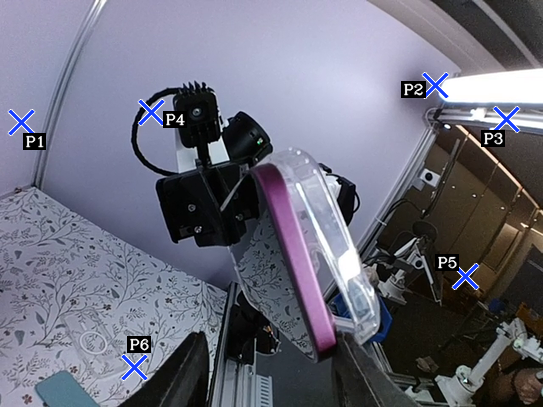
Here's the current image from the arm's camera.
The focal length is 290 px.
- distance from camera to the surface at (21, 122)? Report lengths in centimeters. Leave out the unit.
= 57.6
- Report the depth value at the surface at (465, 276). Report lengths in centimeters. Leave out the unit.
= 372.1
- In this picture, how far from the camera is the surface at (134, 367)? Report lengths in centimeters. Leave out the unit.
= 42.7
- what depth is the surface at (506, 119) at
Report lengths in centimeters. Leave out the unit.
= 40.8
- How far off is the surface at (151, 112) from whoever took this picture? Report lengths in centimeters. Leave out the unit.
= 71.5
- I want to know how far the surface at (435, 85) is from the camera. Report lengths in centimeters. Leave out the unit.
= 70.0
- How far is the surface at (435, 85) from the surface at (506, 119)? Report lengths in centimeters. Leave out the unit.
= 34.3
